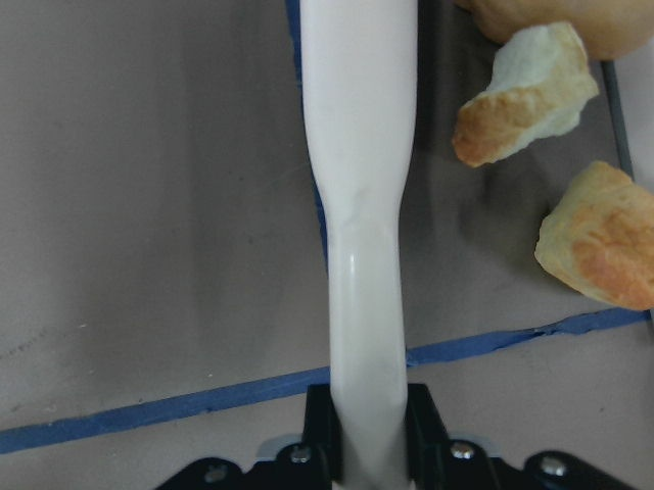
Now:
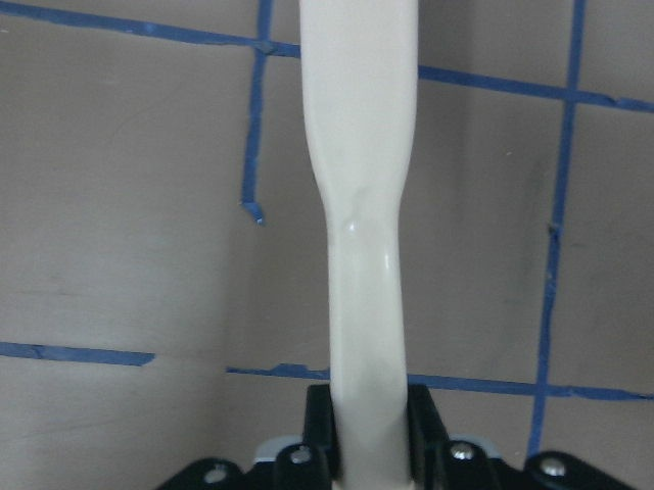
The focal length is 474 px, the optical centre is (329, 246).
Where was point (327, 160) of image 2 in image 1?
moved
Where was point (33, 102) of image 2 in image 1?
out of view
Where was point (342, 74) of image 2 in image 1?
moved
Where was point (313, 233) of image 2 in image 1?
out of view
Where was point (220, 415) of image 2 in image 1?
out of view
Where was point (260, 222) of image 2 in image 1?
out of view
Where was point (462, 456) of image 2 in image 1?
on the gripper
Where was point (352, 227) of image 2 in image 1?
moved
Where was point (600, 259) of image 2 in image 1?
hidden
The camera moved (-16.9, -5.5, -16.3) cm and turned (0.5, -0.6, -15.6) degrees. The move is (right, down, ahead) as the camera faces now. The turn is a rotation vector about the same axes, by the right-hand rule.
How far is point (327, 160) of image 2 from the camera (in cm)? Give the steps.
Match in image 1: it moved, so can't triangulate
Depth ≈ 15.2 cm
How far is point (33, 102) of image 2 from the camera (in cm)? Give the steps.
Match in image 1: out of view, so can't triangulate
Depth ≈ 33.1 cm
